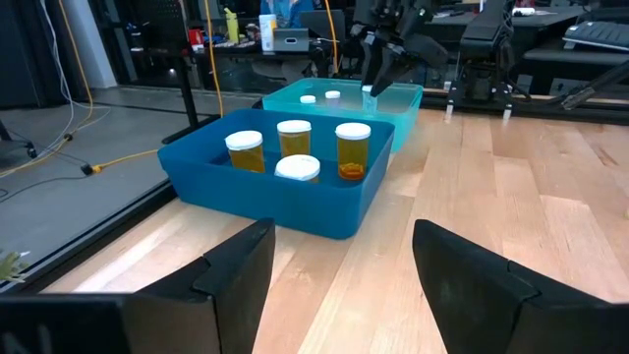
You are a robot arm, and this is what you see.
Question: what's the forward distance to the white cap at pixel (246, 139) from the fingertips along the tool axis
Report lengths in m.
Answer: roughly 0.292m

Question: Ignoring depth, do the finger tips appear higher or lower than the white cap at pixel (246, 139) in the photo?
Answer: lower

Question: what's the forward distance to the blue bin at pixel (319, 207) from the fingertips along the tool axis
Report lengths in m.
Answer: roughly 0.186m

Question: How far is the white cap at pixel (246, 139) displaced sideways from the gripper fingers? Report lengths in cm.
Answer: left by 9.9cm

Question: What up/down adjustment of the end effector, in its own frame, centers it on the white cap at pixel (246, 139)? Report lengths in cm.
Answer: down by 3.1cm

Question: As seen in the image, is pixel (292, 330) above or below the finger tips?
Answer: below

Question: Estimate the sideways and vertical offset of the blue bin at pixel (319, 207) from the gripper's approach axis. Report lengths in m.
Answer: left by 0.008m / down by 0.075m

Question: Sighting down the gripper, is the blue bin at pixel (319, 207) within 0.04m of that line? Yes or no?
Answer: no

